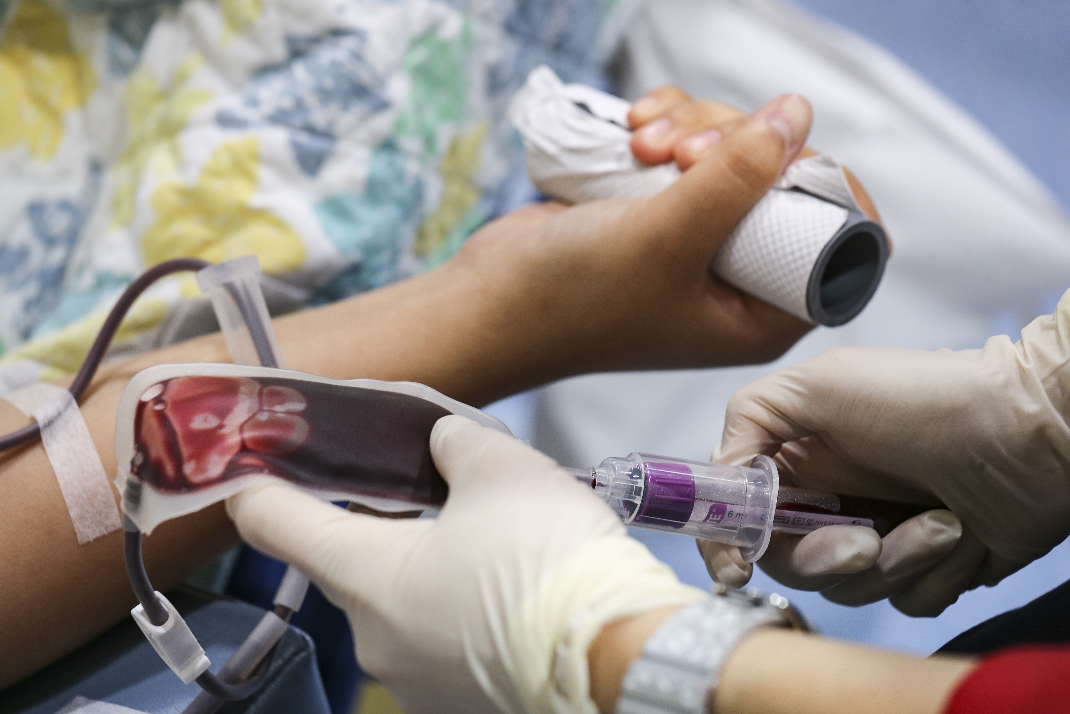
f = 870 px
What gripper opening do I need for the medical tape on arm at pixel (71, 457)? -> 1.5 cm
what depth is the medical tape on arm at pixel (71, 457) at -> 28.7 cm
